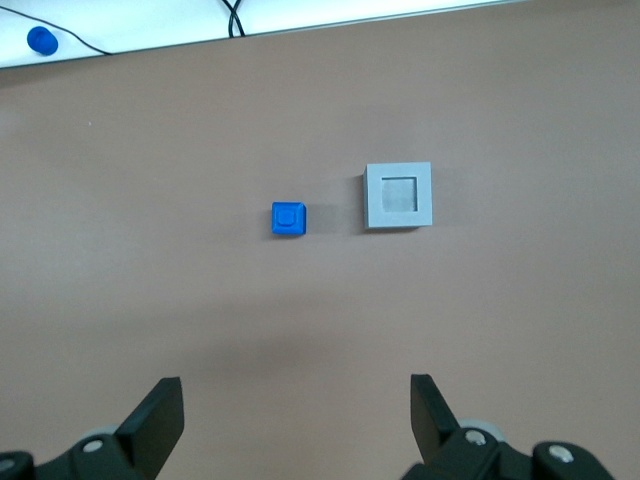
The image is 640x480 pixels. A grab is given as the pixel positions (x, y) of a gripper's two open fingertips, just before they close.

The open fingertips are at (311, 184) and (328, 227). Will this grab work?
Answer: No

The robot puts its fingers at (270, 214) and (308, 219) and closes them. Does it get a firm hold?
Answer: Yes

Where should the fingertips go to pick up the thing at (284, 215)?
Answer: [[268, 219], [310, 219]]

